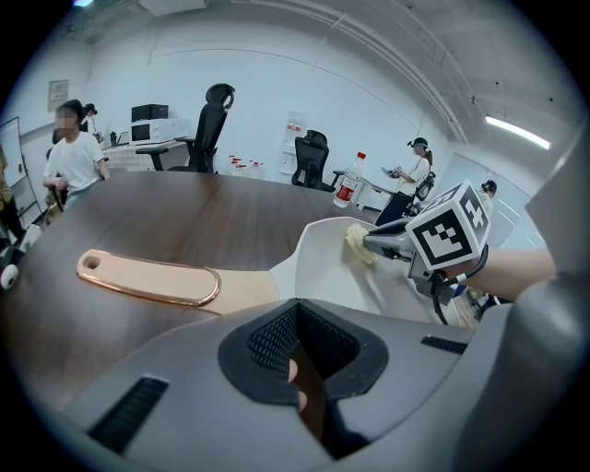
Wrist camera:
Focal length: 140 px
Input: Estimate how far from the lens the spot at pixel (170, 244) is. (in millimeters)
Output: The depth is 215 mm.
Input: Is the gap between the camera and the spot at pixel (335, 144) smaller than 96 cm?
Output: no
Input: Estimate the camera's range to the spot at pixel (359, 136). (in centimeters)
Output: Roughly 209.8 cm.
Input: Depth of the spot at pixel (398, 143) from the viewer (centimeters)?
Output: Its depth is about 224.9 cm.
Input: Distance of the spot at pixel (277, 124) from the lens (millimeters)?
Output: About 1793 mm.
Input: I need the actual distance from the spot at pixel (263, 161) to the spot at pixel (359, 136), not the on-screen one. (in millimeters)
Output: About 1779 mm apart.
